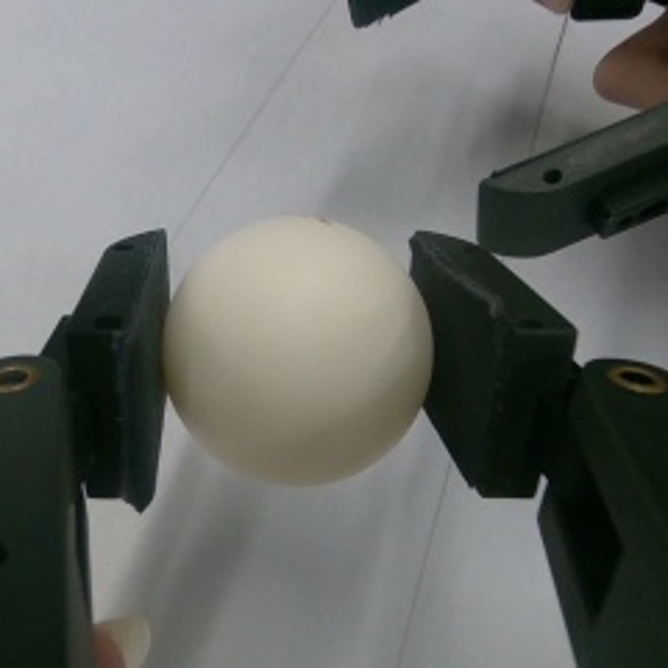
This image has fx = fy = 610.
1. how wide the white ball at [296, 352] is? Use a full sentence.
Measured across, the white ball at [296, 352] comes to 3.5 cm.
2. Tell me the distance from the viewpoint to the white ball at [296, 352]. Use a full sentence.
From the lens, the white ball at [296, 352] is about 6.8 cm away.
